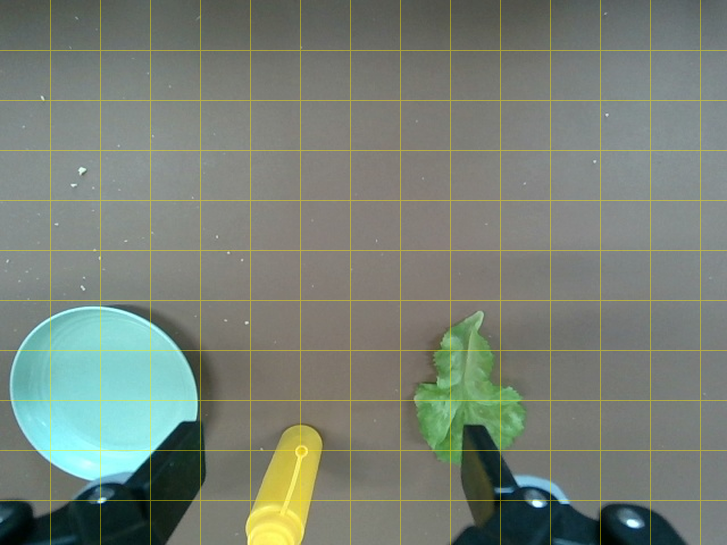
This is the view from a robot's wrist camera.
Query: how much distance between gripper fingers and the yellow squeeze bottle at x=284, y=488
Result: 25.1 centimeters.
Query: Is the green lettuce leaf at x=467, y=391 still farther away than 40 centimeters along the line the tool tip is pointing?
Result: No.
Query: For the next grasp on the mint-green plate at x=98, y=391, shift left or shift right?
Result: Left.
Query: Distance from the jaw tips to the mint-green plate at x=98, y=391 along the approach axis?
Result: 30.7 centimeters.
